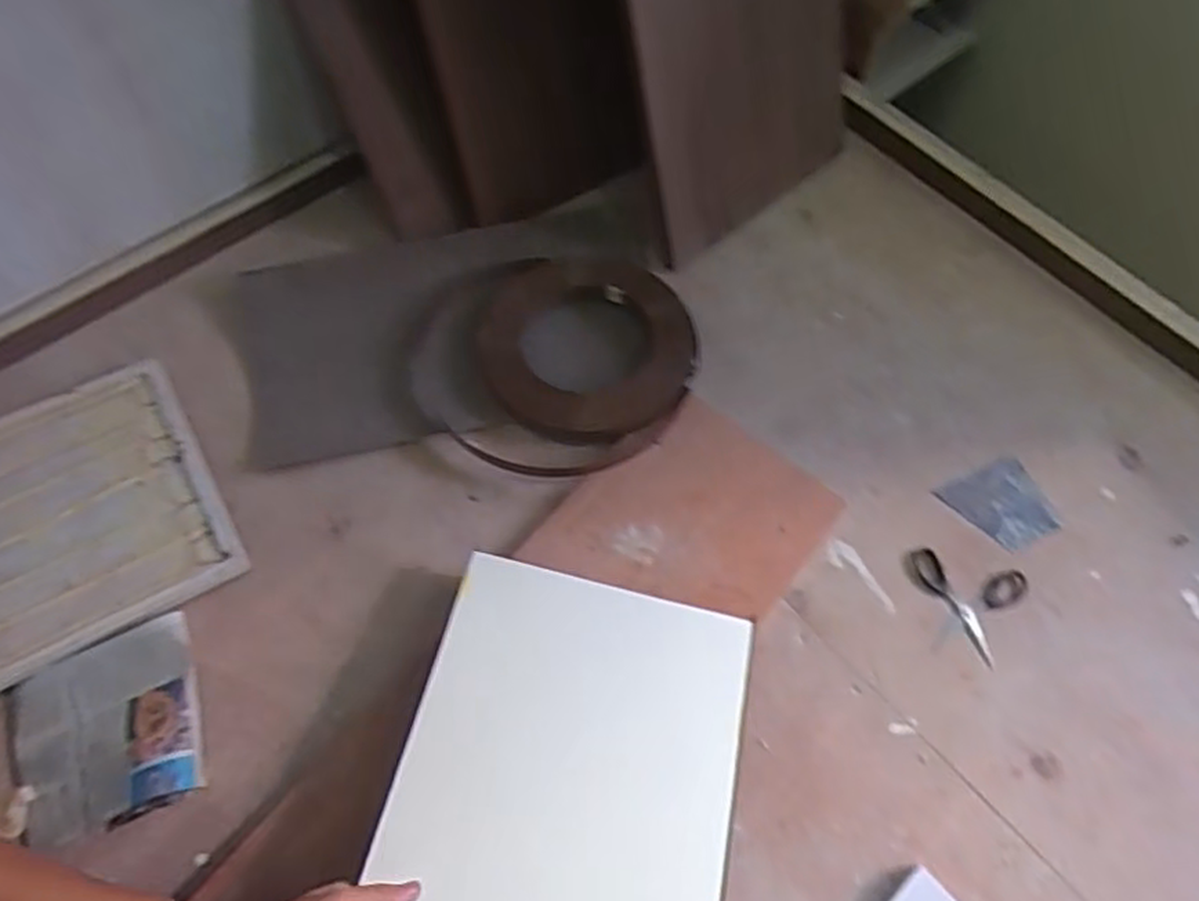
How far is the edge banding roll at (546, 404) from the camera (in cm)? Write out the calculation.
Edge pixels: (408, 366), (698, 366)
Actual size across the view ≈ 33.8 cm
Size in the image = 698 − 408 = 290 px
Focal length ≈ 800 px
Depth = focal length × actual size / size in the image = 800 × 33.8 / 290 = 93.2 cm
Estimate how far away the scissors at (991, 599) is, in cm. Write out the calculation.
Edge pixels: (903, 557), (993, 659)
Actual size across the view ≈ 14.3 cm
Size in the image = √((993 − 903)² + (659 − 557)²) = 136 px
Depth = focal length × actual size / size in the image = 800 × 14.3 / 136 = 84.1 cm
